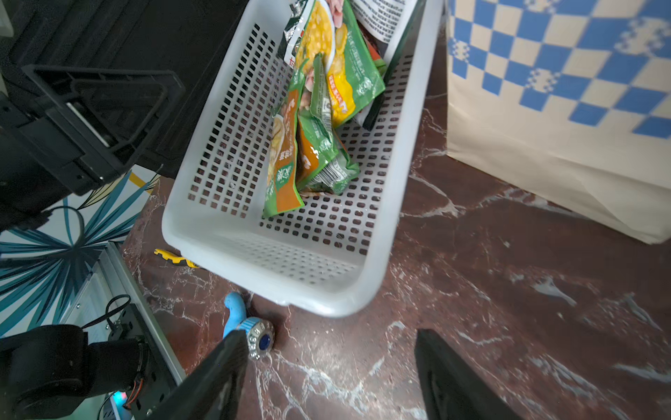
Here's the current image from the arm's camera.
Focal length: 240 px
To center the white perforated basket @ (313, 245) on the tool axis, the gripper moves 0.022 meters left and 0.079 meters down.
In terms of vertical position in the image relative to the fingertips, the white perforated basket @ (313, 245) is further up.
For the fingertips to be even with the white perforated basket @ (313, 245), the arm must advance 0.173 meters.
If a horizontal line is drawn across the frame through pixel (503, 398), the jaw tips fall above it.
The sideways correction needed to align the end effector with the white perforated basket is 0.022 meters left.
